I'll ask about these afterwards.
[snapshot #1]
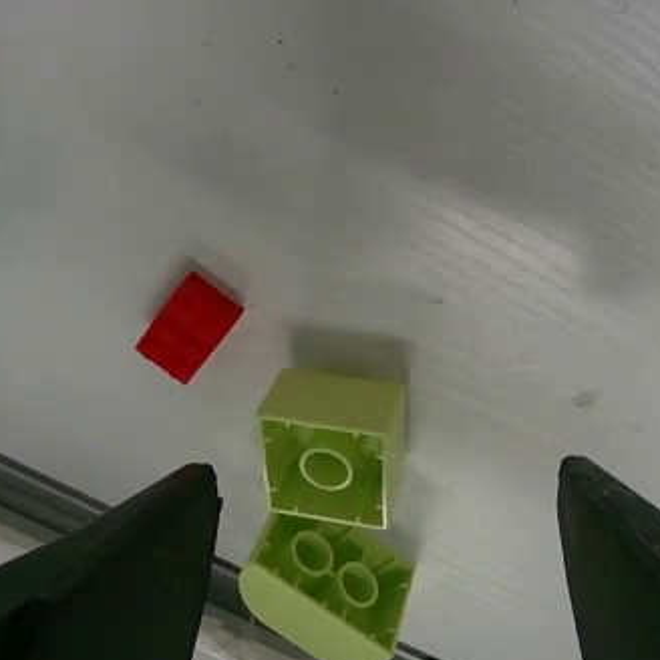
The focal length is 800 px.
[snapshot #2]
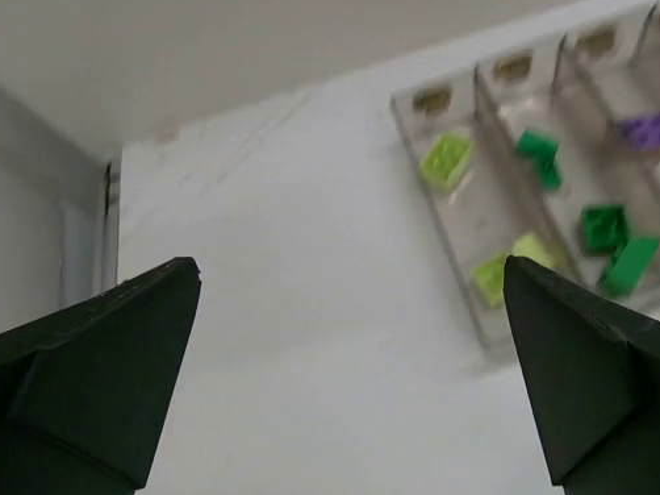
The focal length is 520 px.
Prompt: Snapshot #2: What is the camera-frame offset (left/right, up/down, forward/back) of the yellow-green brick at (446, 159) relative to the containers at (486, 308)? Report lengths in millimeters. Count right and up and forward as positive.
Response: [-24, 124, 48]

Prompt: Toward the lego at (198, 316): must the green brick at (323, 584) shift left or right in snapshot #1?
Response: left

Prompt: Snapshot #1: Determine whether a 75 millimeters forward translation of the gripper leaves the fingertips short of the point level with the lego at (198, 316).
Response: No

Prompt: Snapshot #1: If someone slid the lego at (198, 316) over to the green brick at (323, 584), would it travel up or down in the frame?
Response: down

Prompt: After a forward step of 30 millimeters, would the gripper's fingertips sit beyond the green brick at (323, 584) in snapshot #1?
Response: Yes

